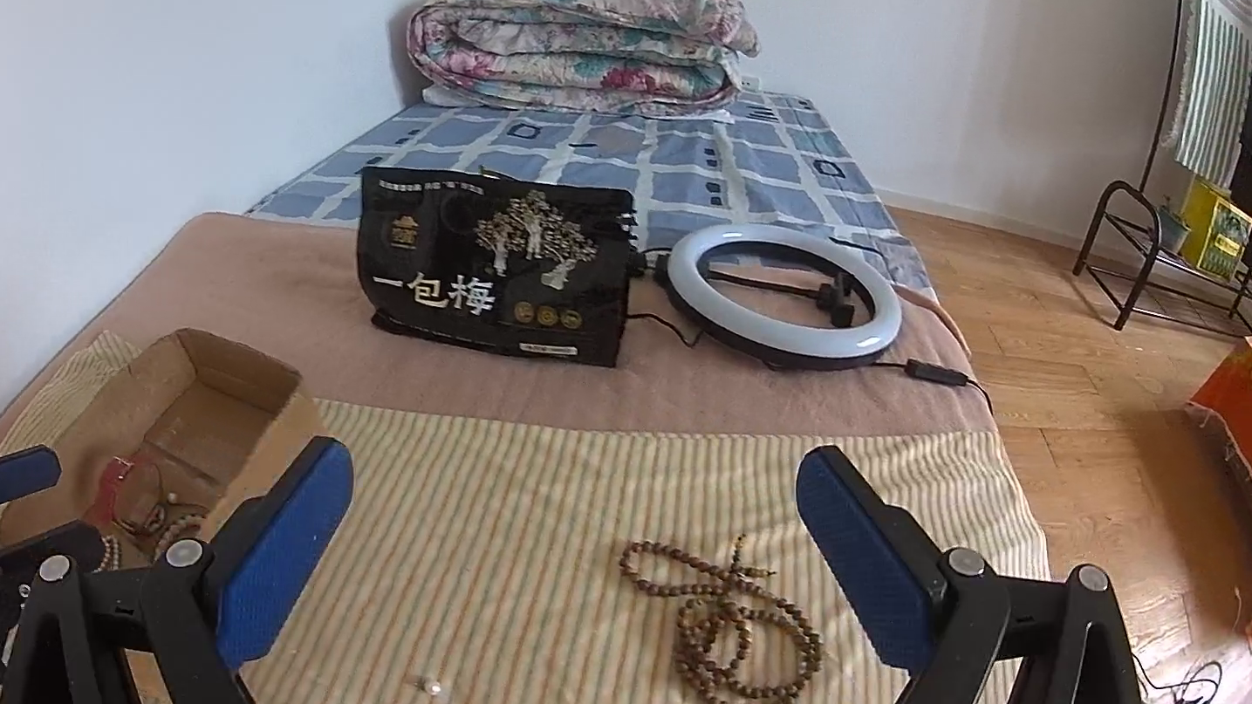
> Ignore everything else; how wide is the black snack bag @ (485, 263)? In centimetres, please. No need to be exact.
15 centimetres
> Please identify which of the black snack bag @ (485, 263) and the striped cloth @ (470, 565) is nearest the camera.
the striped cloth
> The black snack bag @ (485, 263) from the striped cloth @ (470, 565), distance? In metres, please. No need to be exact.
0.24 metres
